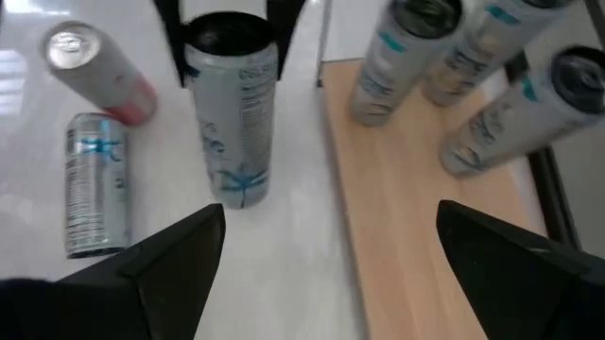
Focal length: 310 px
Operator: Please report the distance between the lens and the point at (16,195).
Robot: 14.7 inches from the camera.
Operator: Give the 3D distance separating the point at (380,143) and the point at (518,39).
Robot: approx 6.3 inches
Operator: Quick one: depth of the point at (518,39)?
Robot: About 9.8 inches from the camera.
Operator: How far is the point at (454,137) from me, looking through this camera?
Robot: Looks like 12.9 inches.
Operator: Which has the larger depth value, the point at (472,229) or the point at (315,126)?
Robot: Probably the point at (315,126).
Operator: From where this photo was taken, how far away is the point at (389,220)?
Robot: That's 13.3 inches.
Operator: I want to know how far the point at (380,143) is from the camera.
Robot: Approximately 14.2 inches.
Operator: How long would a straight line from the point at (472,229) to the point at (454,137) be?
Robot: They're about 10.6 inches apart.
